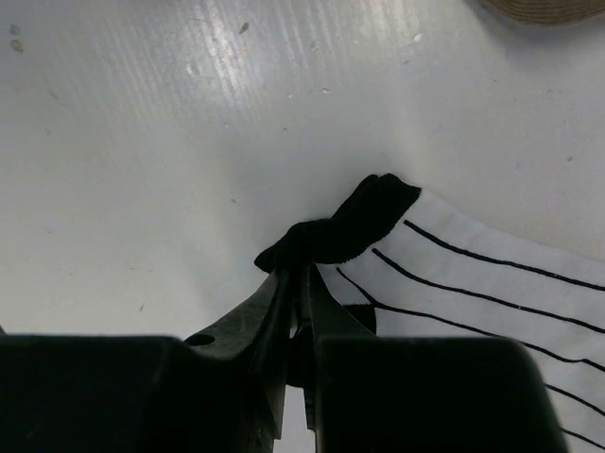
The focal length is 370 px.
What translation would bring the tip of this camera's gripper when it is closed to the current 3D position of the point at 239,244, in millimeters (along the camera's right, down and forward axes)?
(-24, -10, 3)

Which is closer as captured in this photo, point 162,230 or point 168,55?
point 168,55

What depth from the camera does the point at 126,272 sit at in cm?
16.2

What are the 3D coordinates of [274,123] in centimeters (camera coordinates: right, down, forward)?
(-1.3, -3.7, 13.4)

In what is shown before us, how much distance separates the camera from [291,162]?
13.8cm

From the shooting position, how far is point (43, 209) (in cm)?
15.5

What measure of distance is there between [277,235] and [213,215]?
0.088ft

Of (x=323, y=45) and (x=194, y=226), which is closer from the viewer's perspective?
(x=323, y=45)

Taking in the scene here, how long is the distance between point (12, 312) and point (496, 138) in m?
0.225

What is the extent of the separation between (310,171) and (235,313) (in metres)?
0.065

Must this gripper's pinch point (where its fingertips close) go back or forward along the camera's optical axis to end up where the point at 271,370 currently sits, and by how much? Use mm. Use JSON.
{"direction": "back", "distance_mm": 56}

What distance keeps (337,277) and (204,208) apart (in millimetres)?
61

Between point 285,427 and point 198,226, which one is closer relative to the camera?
point 198,226

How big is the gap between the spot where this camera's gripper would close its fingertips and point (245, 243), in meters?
0.024

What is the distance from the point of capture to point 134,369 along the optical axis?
34mm

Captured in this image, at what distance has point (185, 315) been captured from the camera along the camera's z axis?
0.168 meters

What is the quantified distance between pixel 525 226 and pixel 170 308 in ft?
0.496

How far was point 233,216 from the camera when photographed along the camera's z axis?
0.148m

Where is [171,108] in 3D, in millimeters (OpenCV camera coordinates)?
(-51, -43, 135)

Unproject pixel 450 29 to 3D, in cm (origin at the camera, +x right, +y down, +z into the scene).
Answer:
(4.5, -6.3, 11.8)

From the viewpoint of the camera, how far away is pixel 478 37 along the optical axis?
0.388ft

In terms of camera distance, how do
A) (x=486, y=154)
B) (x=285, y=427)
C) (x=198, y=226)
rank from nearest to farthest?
(x=486, y=154)
(x=198, y=226)
(x=285, y=427)

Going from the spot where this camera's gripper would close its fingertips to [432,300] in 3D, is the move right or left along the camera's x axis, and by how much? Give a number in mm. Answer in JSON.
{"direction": "right", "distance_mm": 56}

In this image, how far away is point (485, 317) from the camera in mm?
154

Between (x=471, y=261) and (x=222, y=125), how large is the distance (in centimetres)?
10.9

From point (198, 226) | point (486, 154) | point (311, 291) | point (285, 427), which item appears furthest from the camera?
point (285, 427)

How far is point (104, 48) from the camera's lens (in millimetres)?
130
